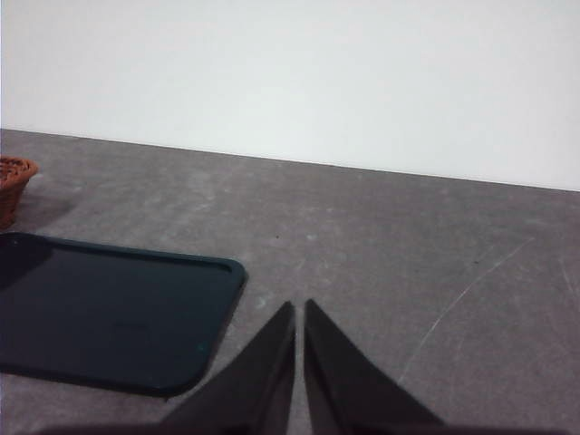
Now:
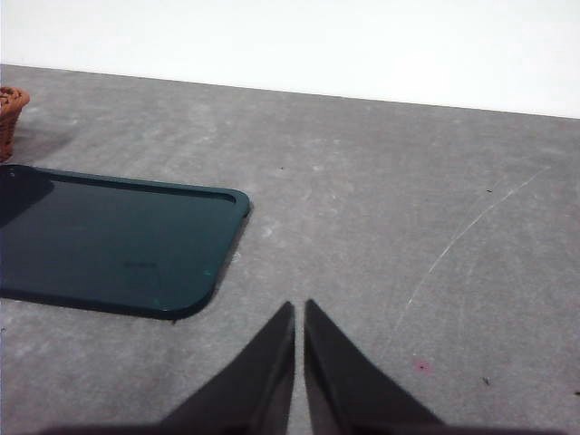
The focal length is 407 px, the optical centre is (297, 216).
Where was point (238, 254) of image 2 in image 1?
[232, 326]
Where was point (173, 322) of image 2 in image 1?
[165, 399]
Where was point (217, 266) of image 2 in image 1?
[210, 340]
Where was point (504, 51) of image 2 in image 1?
[486, 127]
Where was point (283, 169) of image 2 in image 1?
[277, 237]
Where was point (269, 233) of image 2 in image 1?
[263, 304]
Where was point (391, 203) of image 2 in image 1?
[382, 274]
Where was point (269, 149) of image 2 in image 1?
[265, 218]
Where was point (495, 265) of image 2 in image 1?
[484, 340]
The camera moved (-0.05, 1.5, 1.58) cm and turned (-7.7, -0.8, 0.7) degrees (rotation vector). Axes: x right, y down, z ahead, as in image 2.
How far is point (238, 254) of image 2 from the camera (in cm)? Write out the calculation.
Same point in image 1: (232, 326)
Lens distortion: small
Corrected for the turn = (232, 326) rotated by (7.7, 0.8, -0.7) degrees = (240, 270)
Shift in y = 270 - 254 = 16 px
Pixels from centre = 270 - 216 = 54 px
Depth = (focal length * move down - pixels from centre * move ahead) / shift = (407 * 1.5 - 54 * 1.58) / 16 = (610.5 - 85.32) / 16 = 525.18 / 16 = 32.8 cm
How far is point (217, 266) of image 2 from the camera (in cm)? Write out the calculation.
Same point in image 1: (210, 340)
Lens distortion: small
Corrected for the turn = (210, 340) rotated by (7.7, 0.8, -0.7) degrees = (220, 283)
Shift in y = 283 - 266 = 17 px
Pixels from centre = 283 - 216 = 67 px
Depth = (focal length * move down - pixels from centre * move ahead) / shift = (407 * 1.5 - 67 * 1.58) / 17 = (610.5 - 105.86) / 17 = 504.64 / 17 = 29.7 cm
